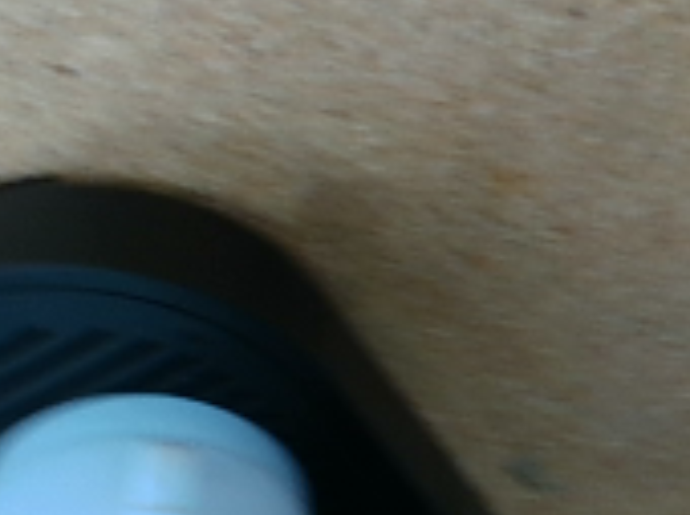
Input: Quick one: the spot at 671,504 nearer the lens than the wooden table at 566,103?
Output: no
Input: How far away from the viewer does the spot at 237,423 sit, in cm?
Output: 23.0 centimetres
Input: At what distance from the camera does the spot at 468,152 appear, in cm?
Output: 23.7 centimetres
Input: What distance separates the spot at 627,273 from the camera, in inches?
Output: 10.1 inches
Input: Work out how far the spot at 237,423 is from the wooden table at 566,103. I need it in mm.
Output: 85 millimetres
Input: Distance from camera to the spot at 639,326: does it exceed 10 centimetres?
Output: yes
